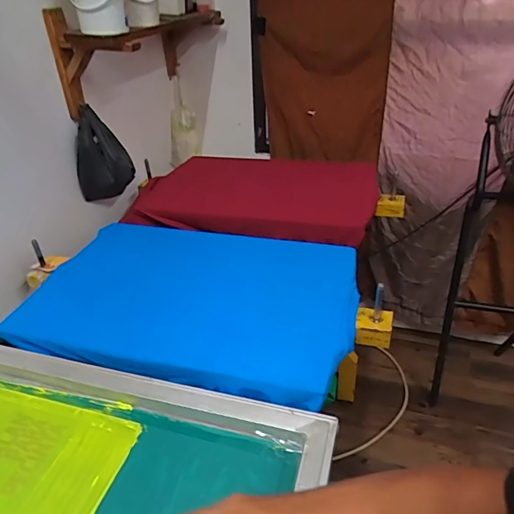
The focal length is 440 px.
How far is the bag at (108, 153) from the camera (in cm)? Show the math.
Edge pixels: (86, 103), (106, 199)
Physical size ≈ 26.0 cm
Apparent size = √((106 - 86)² + (199 - 103)²) = 98 px
Distance from the camera = focal length × physical size / apparent size = 440 × 26.0 / 98 = 116.7 cm
